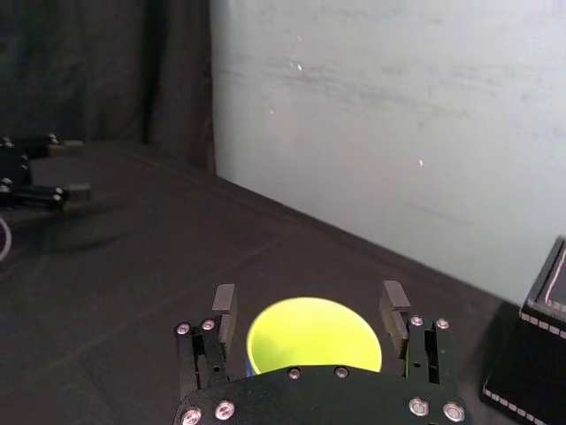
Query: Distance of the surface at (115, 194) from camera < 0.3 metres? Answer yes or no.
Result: No
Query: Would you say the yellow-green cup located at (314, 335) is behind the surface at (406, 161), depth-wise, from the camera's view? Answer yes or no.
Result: No
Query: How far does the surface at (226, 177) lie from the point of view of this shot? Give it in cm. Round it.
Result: It's 108 centimetres away.
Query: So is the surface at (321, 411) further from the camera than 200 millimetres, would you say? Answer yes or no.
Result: No
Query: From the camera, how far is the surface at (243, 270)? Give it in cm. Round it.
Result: Its depth is about 39 centimetres.
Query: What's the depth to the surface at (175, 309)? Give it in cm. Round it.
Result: Looks like 33 centimetres.
